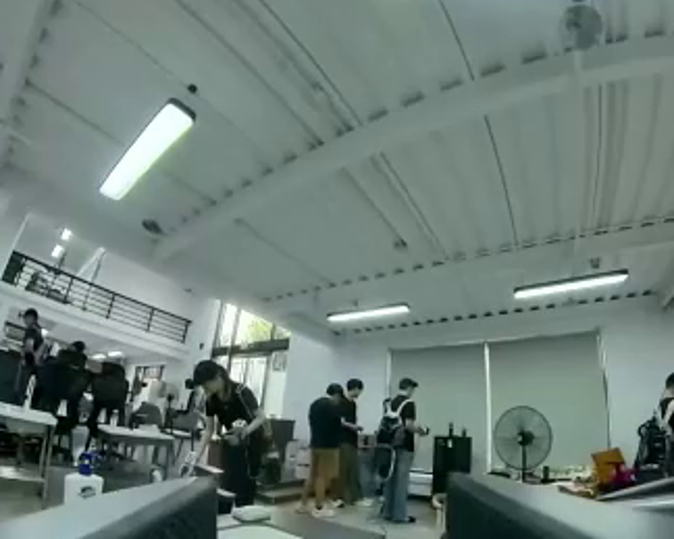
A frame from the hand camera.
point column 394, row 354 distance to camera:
5.8 meters
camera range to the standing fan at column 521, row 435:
3.5 meters
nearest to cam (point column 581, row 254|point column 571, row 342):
Point column 581, row 254
